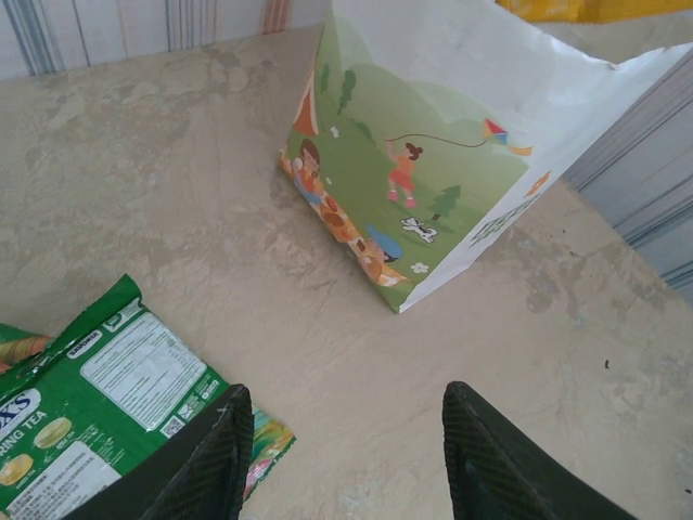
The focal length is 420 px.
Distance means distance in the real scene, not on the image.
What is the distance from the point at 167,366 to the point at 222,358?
0.186 feet

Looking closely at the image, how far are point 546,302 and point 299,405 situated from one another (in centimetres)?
29.6

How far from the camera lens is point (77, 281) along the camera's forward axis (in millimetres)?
322

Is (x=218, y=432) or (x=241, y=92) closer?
(x=218, y=432)

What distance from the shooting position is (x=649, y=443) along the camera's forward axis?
417 mm

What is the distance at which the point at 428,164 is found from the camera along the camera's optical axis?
254 millimetres

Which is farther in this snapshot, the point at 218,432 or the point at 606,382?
the point at 606,382

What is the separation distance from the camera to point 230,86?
18.59 inches

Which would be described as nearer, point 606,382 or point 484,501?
point 484,501

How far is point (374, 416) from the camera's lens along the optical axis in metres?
0.345

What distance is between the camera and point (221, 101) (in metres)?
0.458

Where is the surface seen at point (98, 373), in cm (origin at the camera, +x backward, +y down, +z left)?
(-25.4, 6.9, 15.2)

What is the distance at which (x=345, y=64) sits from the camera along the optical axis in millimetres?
262

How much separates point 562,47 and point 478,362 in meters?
0.292

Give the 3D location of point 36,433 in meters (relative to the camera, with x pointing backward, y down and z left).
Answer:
(-0.233, 0.098, 0.174)

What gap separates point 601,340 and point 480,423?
0.467 metres

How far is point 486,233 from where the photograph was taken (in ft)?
1.089
